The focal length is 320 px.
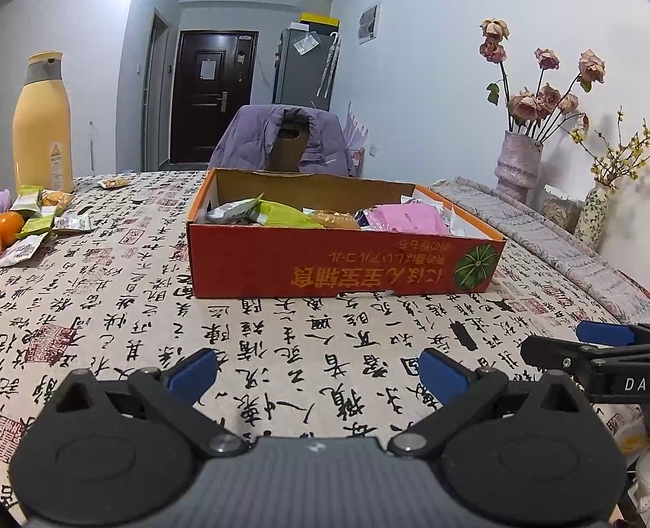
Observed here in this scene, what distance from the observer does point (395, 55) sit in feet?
5.421

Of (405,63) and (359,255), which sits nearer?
(359,255)

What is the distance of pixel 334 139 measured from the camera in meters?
1.300

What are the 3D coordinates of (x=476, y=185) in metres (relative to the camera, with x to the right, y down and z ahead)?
(0.479, -0.250, 0.905)

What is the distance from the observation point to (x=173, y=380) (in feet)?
0.308

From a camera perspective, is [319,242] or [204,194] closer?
[319,242]

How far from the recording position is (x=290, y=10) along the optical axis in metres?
3.555

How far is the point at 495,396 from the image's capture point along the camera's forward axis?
7.4 centimetres

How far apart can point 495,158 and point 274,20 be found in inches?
170.59

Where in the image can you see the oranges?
(4, 232)

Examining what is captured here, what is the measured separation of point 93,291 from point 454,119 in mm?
1429

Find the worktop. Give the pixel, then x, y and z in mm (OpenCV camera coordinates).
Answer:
[109,330], at (-170, 51, 204)

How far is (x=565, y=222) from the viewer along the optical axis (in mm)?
637

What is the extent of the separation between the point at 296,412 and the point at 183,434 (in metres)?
0.129

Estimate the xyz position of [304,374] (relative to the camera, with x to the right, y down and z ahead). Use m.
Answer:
(-0.014, 0.075, 0.206)

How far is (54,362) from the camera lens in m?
0.157

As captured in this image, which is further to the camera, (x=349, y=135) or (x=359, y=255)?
(x=349, y=135)

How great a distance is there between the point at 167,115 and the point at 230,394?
4791 mm

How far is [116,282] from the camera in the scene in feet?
0.860
